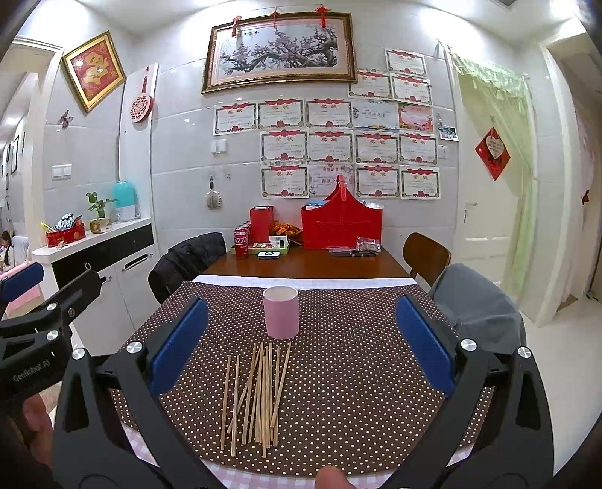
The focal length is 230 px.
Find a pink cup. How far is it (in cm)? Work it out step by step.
Location: (283, 319)
Endpoints: (264, 313), (298, 312)
Span in the image = √((298 - 264)² + (313 - 312)²) = 34 px
Physical span ≈ 7.6 cm
Distance from the camera = focal length × physical span / span in the image = 230 × 7.6 / 34 = 51.4 cm
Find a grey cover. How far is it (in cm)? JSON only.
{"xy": [477, 308], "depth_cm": 50.2}
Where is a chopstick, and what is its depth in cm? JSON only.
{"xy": [224, 404], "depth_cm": 30.2}
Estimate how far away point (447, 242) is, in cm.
133.7
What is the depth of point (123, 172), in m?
1.315
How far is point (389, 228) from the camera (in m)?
1.340
